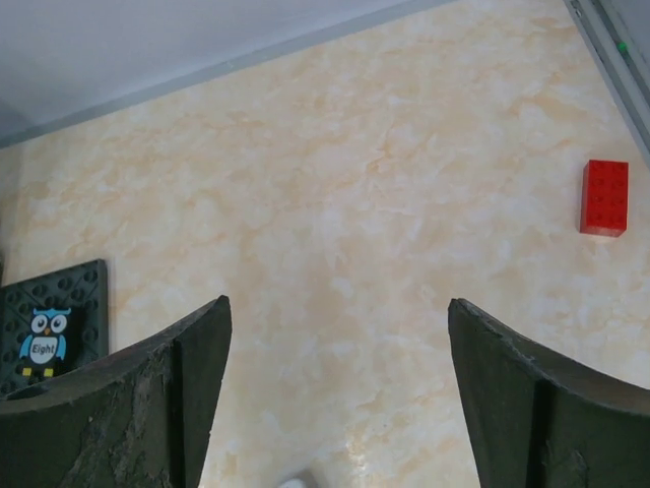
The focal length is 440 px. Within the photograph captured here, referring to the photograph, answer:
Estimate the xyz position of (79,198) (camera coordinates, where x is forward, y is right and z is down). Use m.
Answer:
(0.532, -0.288, -0.053)

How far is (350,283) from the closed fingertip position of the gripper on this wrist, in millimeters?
266

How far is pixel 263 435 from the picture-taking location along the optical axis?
15.37 inches

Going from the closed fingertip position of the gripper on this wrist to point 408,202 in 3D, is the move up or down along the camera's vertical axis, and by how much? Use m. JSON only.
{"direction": "up", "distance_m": 0.062}

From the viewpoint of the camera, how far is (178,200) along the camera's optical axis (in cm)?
49.5

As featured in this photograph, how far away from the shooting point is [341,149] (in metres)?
0.46

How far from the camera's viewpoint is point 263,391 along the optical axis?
0.40 m

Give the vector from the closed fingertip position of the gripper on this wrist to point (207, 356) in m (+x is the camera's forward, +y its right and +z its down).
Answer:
(-0.026, -0.037, 0.010)

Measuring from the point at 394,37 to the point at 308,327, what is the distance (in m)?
0.34

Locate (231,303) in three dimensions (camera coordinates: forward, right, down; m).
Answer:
(0.438, -0.092, 0.059)

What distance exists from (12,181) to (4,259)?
0.10m

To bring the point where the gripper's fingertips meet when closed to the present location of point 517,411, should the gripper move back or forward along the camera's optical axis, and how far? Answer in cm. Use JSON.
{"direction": "back", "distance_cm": 6.1}

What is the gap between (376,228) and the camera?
425mm

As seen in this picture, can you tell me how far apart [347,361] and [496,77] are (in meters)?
0.32

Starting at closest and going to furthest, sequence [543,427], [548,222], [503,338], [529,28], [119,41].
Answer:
1. [543,427]
2. [503,338]
3. [548,222]
4. [529,28]
5. [119,41]

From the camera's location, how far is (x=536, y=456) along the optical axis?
0.08 meters

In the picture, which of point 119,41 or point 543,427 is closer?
point 543,427

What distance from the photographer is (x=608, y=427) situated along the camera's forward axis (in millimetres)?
57

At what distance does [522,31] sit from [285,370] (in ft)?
1.39

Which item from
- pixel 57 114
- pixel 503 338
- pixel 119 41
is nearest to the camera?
pixel 503 338

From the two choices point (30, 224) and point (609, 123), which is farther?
point (30, 224)

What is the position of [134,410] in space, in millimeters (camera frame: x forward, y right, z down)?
(82, -35, 31)

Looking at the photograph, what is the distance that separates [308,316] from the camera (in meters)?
0.41

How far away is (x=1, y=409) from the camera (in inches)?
2.29

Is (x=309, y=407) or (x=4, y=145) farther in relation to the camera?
(x=4, y=145)

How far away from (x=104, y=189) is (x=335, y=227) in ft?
0.94

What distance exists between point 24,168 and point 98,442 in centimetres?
61.9
